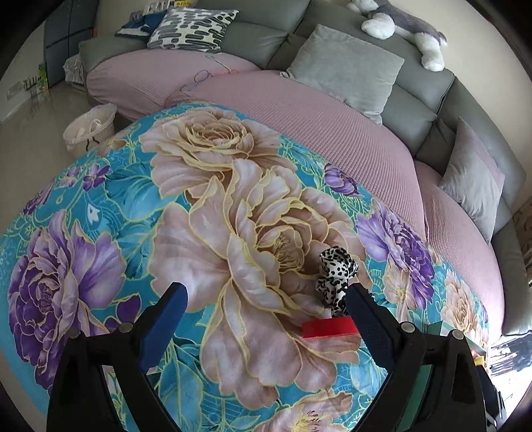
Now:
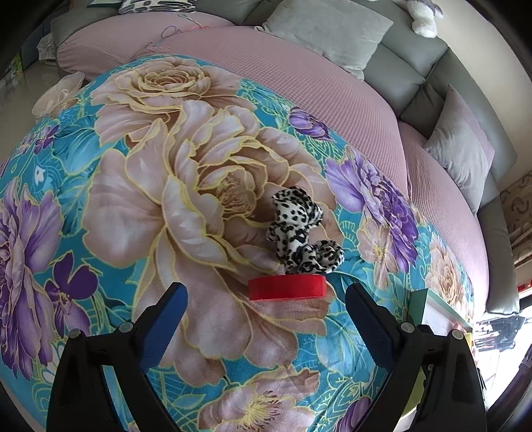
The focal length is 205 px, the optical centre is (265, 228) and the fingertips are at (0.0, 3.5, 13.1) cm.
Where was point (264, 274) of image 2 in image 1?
[313, 317]
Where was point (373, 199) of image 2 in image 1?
[396, 247]
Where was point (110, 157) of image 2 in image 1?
[173, 210]
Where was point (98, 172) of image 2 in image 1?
[162, 223]
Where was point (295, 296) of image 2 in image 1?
[336, 333]
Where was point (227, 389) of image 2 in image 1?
[279, 410]
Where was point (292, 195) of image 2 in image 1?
[335, 253]
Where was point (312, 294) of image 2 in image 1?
[349, 331]
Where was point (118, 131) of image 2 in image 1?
[177, 185]
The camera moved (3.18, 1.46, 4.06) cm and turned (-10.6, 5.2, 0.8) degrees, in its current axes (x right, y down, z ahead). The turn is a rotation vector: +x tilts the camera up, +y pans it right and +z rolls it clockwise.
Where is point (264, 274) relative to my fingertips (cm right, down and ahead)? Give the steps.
Same point in image 1: (313, 317)
Lens distortion: too large to triangulate
Depth ≈ 16.8 cm
Right of the camera = (x − centre x) × depth ÷ focal length = (264 − 265) × 16.8 ÷ 205 = -0.1 cm
Down from the camera = (y − centre y) × depth ÷ focal length = (274 − 228) × 16.8 ÷ 205 = 3.8 cm
From the fingertips = (right, down, depth) − fingertips = (-0.1, 3.8, 16.8) − (0.0, 3.5, 13.1) = (-0.1, 0.3, 3.7) cm
Between the fingers? no
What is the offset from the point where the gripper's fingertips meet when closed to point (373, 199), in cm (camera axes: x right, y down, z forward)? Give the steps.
Same point in image 1: (396, 247)
Lens distortion: too large to triangulate
Depth ≈ 25.7 cm
Right of the camera ≈ 15.3 cm
Down from the camera ≈ -4.1 cm
From the fingertips = (right, down, depth) − fingertips = (15.3, -4.1, 25.7) − (0.0, 3.5, 13.1) = (15.3, -7.6, 12.6) cm
Between the fingers? no
